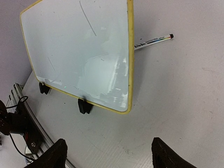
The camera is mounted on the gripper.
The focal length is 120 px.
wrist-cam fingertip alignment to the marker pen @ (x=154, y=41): Right: 10 centimeters / up: 6 centimeters
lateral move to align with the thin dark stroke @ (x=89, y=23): Left: 3 centimeters
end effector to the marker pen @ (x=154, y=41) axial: 20 centimeters
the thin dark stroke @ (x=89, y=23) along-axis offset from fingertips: 11 centimeters
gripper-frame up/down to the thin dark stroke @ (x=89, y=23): Up: 10 centimeters
